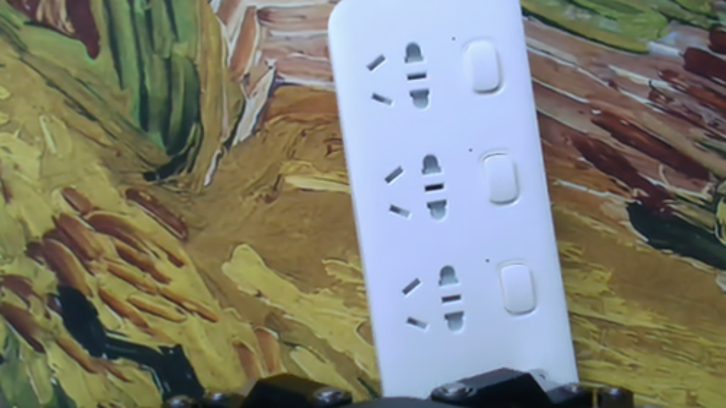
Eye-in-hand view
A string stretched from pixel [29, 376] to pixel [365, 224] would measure 0.143 metres.
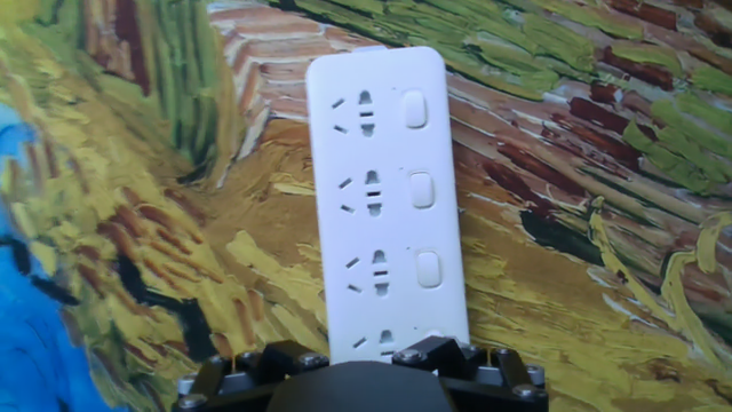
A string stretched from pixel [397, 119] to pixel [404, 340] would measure 0.113 metres.
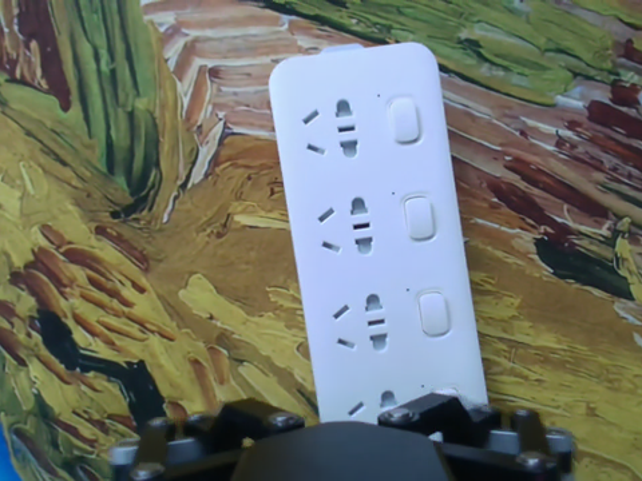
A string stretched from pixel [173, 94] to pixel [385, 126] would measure 0.099 metres.
